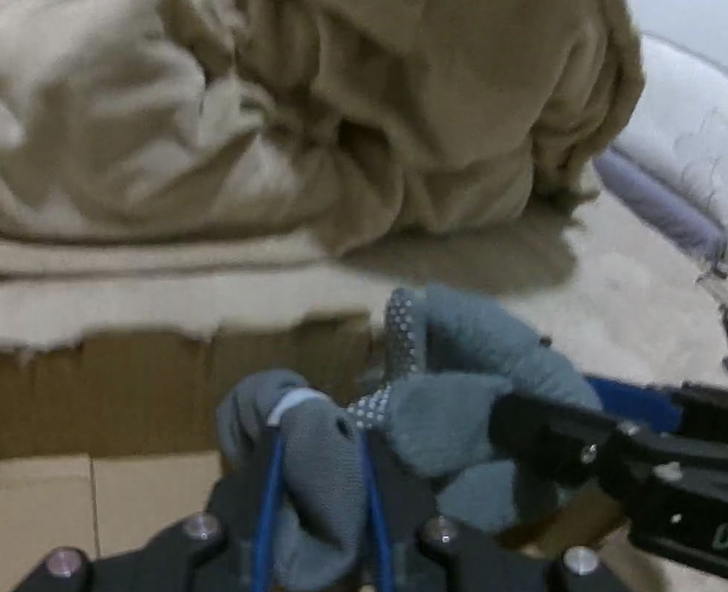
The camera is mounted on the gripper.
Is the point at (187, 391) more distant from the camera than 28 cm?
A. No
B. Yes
A
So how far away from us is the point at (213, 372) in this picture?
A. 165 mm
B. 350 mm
A
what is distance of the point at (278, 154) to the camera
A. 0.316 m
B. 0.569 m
A
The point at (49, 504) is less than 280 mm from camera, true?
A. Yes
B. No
A
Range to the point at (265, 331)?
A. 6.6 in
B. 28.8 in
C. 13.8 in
A
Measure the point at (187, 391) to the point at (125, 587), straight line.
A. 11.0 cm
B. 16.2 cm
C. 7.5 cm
A
